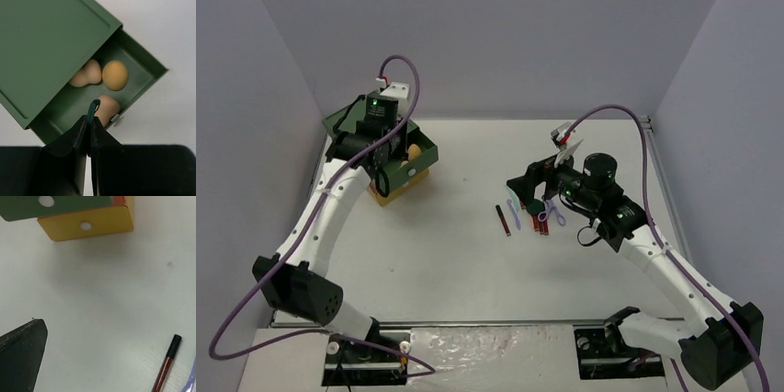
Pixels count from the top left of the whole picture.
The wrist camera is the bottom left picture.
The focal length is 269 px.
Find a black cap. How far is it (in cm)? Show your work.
Location: (174, 345)
Opposite edges: (169, 357), (178, 336)
Size in the image = √((178 − 169)² + (357 − 336)²) = 23 px
Physical size ≈ 3.5 cm
Distance = focal length × physical size ÷ size in the image = 269 × 3.5 ÷ 23 = 40.9 cm
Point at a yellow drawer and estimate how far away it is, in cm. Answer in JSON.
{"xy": [89, 227], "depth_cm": 54.3}
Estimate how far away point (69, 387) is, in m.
0.42
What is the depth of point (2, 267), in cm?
59.0
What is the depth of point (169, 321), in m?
0.44
